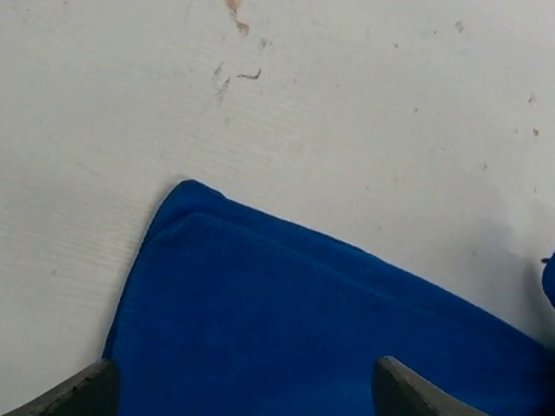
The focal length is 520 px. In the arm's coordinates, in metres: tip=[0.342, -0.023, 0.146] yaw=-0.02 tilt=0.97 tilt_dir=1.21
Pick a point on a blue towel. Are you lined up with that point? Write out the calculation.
Blue towel: at (254, 324)
Going straight down, the gripper lands at: (143, 337)
Error right in the picture ≈ 0.064 m
Error up in the picture ≈ 0.005 m
Picture right, in the arm's axes = (cos(yaw), sin(yaw)) = (cos(-0.02), sin(-0.02)) = (1.000, -0.020)
Picture up, in the arm's axes = (-sin(yaw), cos(yaw)) = (0.020, 1.000)
Move = error right × picture right + error up × picture up = 0.064 × (1.000, -0.020) + 0.005 × (0.020, 1.000) = (0.064, 0.004) m
Goal = tip + move = (0.342, -0.023) + (0.064, 0.004) = (0.406, -0.019) m
Distance to move = √(0.064² + 0.004²) = 0.064 m
Lined up (within 0.02 m)? 0.064 ≥ 0.02, so no
